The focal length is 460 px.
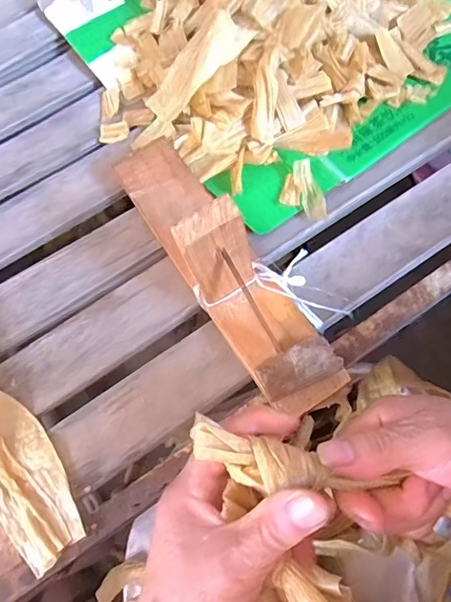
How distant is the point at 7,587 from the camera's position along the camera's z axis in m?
0.322

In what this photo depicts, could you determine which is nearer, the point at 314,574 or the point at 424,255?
the point at 314,574

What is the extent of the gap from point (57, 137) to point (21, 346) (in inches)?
8.73

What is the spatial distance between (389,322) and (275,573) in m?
0.226

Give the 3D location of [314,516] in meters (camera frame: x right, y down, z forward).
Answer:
(0.038, 0.091, 0.194)

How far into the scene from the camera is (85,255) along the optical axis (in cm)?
41.4

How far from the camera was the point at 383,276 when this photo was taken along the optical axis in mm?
383

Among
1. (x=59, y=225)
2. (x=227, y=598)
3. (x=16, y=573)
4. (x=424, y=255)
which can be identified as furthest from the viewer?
(x=59, y=225)

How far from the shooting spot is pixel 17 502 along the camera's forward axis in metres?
0.339

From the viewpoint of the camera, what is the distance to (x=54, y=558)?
321 mm

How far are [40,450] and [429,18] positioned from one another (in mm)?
558

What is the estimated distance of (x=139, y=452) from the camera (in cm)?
34.9

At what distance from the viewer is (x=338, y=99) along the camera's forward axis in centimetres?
42.7

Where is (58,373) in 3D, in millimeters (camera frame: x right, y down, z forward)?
(-139, 60, 379)

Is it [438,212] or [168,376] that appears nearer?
[168,376]

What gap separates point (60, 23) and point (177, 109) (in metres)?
0.209

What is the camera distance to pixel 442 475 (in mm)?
227

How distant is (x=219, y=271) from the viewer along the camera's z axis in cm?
31.8

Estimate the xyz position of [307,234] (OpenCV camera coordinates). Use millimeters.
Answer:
(71, -57, 397)

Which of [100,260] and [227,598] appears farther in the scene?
[100,260]

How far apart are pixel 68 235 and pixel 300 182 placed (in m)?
0.291

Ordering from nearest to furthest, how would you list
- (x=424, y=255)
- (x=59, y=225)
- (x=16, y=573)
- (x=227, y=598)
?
(x=227, y=598)
(x=16, y=573)
(x=424, y=255)
(x=59, y=225)

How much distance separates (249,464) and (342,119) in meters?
0.343
